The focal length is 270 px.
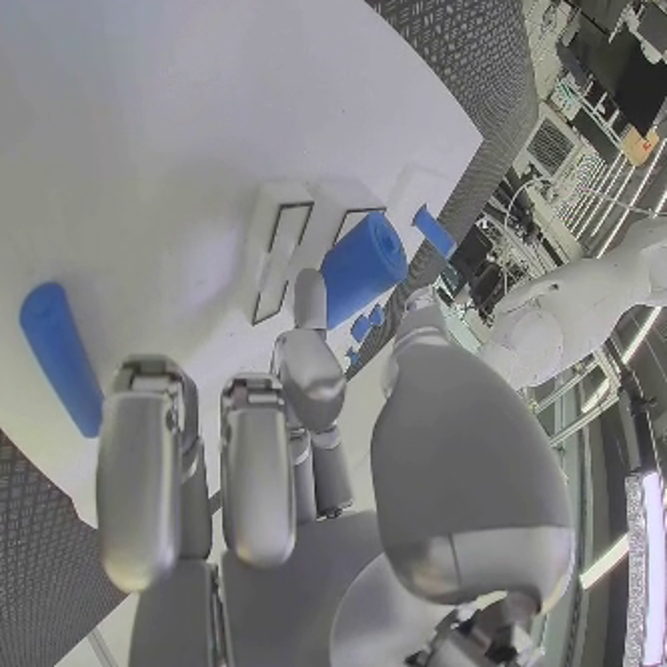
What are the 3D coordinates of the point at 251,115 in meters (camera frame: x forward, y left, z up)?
(0.084, 0.030, 0.062)

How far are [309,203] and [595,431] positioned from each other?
3255 mm

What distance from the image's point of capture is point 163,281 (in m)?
0.10

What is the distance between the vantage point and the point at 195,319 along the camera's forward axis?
12.4cm

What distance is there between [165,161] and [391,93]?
11.5cm

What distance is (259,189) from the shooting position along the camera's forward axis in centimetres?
10.8

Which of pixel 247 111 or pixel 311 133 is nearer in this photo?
pixel 247 111

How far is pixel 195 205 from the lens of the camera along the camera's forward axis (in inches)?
3.55

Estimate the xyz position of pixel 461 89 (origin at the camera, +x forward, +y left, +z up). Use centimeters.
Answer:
(16.6, -9.6, 15.8)

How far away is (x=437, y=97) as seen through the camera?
153 mm

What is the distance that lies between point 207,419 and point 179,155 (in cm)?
15.6

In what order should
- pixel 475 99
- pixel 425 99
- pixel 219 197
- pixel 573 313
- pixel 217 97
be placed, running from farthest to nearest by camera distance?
1. pixel 573 313
2. pixel 475 99
3. pixel 425 99
4. pixel 219 197
5. pixel 217 97

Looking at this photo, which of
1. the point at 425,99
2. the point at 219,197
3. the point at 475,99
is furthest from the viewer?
the point at 475,99

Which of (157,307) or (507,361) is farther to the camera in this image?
(507,361)

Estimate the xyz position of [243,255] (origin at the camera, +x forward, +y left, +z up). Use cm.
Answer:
(12.5, 4.3, 3.0)

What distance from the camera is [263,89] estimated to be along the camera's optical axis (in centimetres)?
8.0

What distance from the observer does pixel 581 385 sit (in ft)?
6.63

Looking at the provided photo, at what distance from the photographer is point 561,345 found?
0.29 meters

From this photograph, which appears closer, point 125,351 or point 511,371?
point 125,351

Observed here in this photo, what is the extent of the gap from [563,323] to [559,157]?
2.51 metres

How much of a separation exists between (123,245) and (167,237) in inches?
0.66

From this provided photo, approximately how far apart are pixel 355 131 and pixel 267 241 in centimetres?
6.5

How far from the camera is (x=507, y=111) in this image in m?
0.27
